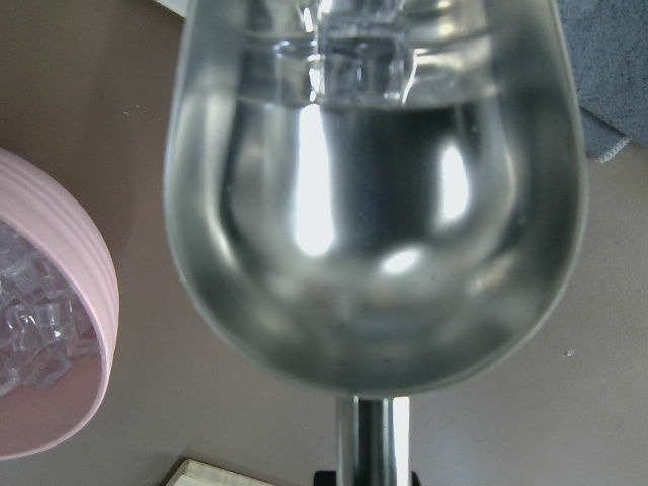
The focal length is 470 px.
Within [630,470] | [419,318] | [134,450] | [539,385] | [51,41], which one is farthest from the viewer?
[630,470]

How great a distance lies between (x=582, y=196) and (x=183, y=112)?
234mm

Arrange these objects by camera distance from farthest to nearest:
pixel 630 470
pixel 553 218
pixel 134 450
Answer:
pixel 630 470
pixel 134 450
pixel 553 218

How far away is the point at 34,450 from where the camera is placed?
0.892 ft

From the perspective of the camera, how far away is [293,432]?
41.8 cm

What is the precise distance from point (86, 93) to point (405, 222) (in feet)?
0.739

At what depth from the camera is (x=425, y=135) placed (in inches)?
5.11

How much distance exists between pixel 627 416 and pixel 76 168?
0.485 meters

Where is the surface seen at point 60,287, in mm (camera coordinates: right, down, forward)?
(-153, 26, 269)

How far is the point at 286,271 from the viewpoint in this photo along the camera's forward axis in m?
0.107

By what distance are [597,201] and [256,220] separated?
27.1cm

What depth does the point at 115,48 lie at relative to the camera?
0.250 meters

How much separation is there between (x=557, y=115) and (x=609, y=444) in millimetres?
391

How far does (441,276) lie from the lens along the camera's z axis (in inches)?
4.27

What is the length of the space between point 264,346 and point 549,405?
0.390 m

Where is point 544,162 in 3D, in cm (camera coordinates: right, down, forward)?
(7.3, -2.6, 15.6)

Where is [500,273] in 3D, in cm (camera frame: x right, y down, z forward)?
(4.3, 0.8, 11.4)

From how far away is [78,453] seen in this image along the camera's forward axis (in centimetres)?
42.8

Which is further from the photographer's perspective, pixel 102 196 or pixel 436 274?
pixel 102 196

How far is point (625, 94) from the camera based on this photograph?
0.844 ft

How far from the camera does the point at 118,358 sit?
0.369m

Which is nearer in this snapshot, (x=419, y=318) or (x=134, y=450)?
(x=419, y=318)
